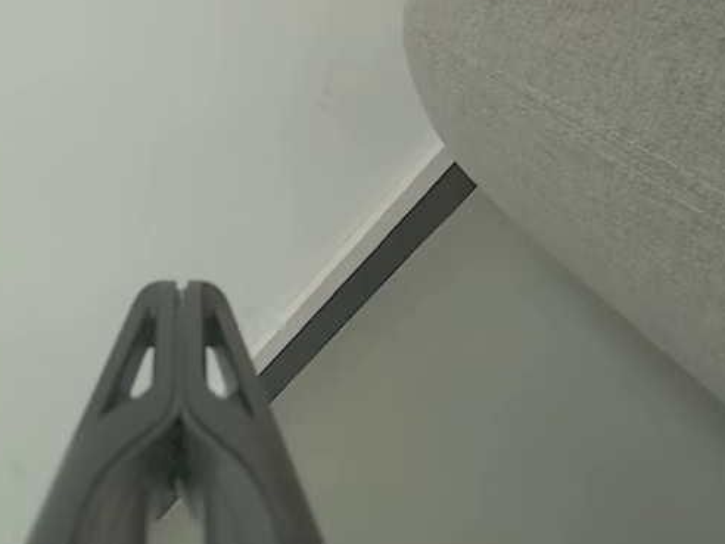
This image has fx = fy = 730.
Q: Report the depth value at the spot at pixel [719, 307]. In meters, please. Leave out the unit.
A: 0.249
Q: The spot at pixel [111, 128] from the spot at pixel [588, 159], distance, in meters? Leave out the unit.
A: 0.472
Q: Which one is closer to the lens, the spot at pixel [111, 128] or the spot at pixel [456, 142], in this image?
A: spot at pixel [456, 142]
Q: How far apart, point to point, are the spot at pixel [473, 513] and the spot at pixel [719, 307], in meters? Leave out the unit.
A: 0.429
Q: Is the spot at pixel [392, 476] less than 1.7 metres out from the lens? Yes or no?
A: Yes.
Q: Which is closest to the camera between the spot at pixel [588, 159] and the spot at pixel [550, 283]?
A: spot at pixel [588, 159]
